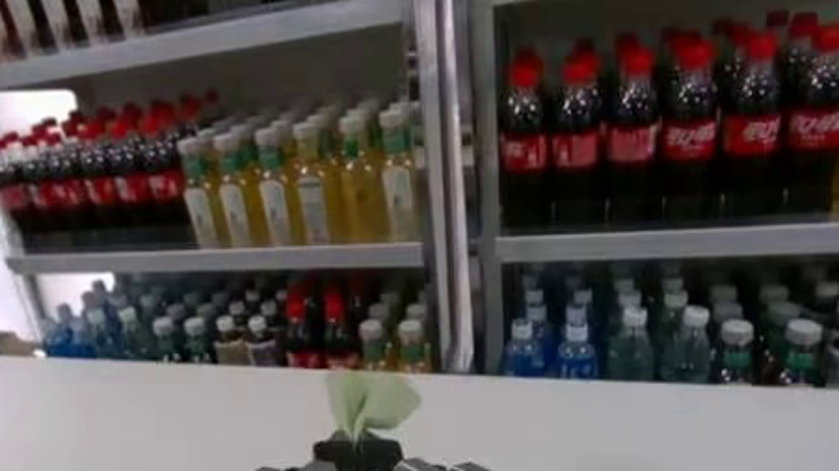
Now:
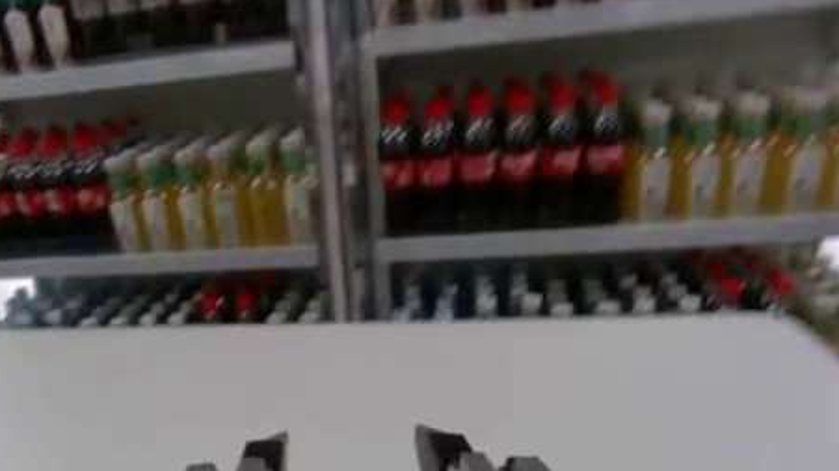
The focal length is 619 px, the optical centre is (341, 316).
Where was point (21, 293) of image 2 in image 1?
[98, 286]
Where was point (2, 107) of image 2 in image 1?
[76, 84]
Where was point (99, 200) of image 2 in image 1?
[172, 187]
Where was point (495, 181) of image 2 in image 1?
[659, 161]
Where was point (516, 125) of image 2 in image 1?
[689, 88]
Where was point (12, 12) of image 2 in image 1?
out of view
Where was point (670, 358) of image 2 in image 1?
out of view
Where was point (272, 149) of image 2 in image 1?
[370, 126]
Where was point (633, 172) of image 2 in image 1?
out of view
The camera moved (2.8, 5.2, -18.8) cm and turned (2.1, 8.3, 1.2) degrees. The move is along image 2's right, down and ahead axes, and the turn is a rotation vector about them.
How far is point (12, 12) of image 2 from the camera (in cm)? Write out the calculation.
Same point in image 1: out of view, so can't triangulate
Depth: about 114.8 cm
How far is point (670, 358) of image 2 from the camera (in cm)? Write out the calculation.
Same point in image 1: out of view, so can't triangulate
Depth: about 50.8 cm
